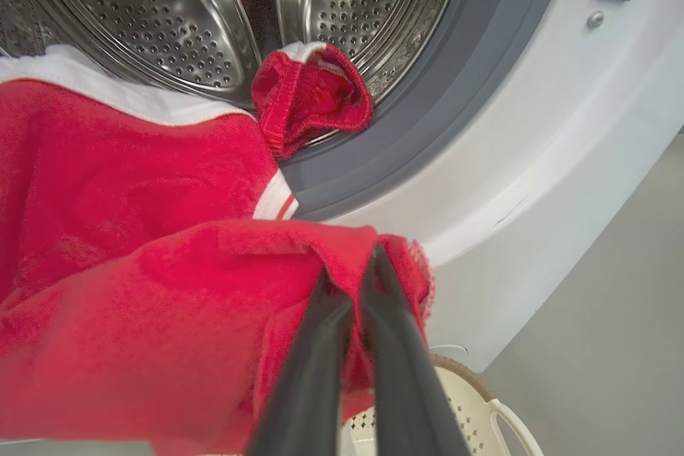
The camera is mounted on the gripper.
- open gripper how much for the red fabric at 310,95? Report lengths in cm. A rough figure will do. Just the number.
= 7
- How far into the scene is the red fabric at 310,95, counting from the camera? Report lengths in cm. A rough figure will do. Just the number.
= 24
